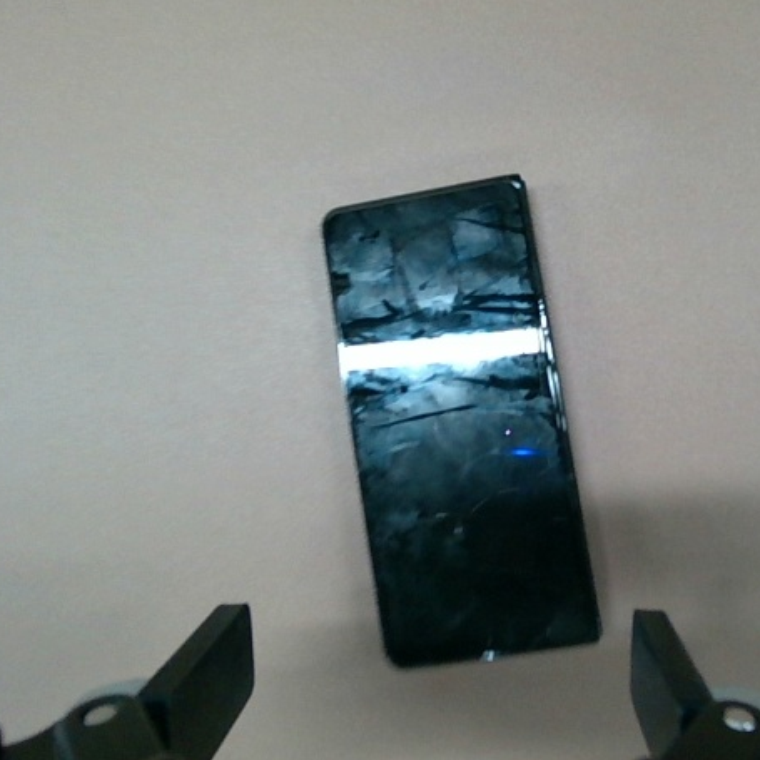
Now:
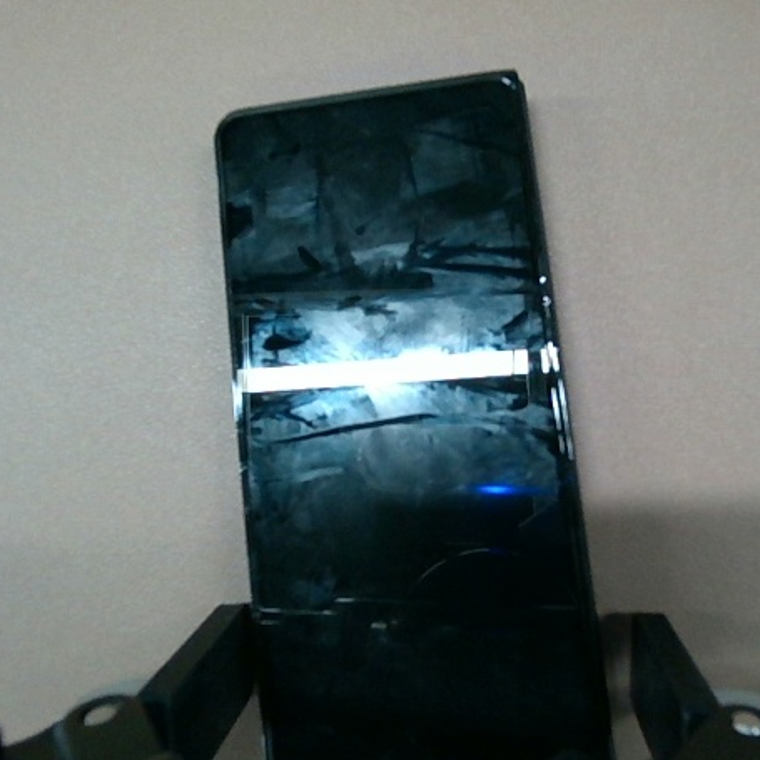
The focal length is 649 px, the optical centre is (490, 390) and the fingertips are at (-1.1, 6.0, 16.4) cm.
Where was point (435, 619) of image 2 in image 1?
[483, 533]
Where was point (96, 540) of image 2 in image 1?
[255, 496]
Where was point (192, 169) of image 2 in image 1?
[304, 245]
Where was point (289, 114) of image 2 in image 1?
[371, 210]
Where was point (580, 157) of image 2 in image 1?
[565, 225]
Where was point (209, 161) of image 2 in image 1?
[316, 240]
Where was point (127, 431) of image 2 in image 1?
[270, 424]
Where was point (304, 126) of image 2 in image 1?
[381, 218]
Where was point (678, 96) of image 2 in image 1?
[632, 179]
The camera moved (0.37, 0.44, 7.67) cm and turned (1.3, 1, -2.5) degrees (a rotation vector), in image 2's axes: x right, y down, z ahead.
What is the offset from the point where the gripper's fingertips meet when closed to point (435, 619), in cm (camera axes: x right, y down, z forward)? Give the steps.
In image 1: (483, 533)
Lens distortion: small
With the camera's turn undone = (483, 533) rotated by (-1.3, -1, 2.5) degrees = (465, 548)
Disparity in y = 548 − 619 = -71 px
Pixels from centre = 548 − 390 = 158 px
Depth = (focal length × move down − pixels from centre × move ahead) ÷ disparity = (649 × 0.44 − 158 × 7.67) ÷ (-71) = (285.56 − 1211.86) ÷ (-71) = -926.3 ÷ (-71) = 13.0 cm
Right of the camera = (x − centre x) × depth ÷ focal length = (435 − 490) × 13.0 ÷ 649 = -1.1 cm
Down from the camera = (y − centre y) × depth ÷ focal length = (619 − 390) × 13.0 ÷ 649 = 4.6 cm
Offset = (right, down, depth) − fingertips = (-1.1, 4.6, 13.0) − (-1.1, 6.0, 16.4) = (0.0, -1.4, -3.4) cm
Between the fingers? maybe
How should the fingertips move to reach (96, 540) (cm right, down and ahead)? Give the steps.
In image 1: (255, 496)
Lens distortion: small
With the camera's turn undone = (255, 496) rotated by (-1.3, -1, 2.5) degrees = (236, 501)
Disparity in x = 236 − 96 = 140 px
Pixels from centre = 236 − 490 = -254 px
Depth = (focal length × move right − pixels from centre × move ahead) ÷ disparity = (649 × 0.37 − (-254) × 7.67) ÷ 140 = (240.13 − (-1948.18)) ÷ 140 = 2188.31 ÷ 140 = 15.6 cm
Right of the camera ≈ -9.6 cm
Down from the camera ≈ 3.7 cm
Offset = (right, down, depth) − fingertips = (-9.6, 3.7, 15.6) − (-1.1, 6.0, 16.4) = (-8.5, -2.3, -0.8) cm
Between the fingers? no
